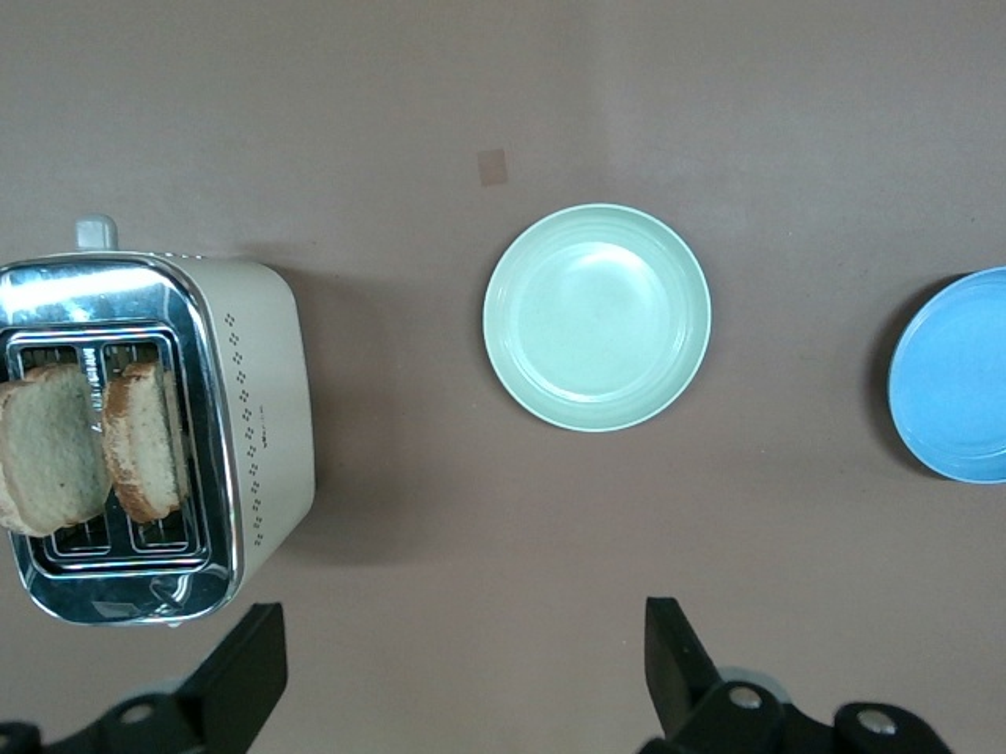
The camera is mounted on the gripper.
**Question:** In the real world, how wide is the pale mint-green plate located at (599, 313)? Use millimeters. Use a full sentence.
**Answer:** The estimated width of the pale mint-green plate located at (599, 313) is 200 mm.

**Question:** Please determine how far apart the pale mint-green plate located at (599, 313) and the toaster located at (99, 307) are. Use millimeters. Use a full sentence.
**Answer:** The straight-line distance between the pale mint-green plate located at (599, 313) and the toaster located at (99, 307) is 378 mm.

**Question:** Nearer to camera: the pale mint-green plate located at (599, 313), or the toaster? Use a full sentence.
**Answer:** Checking the pale mint-green plate located at (599, 313) against the toaster, the one with less depth is the toaster.

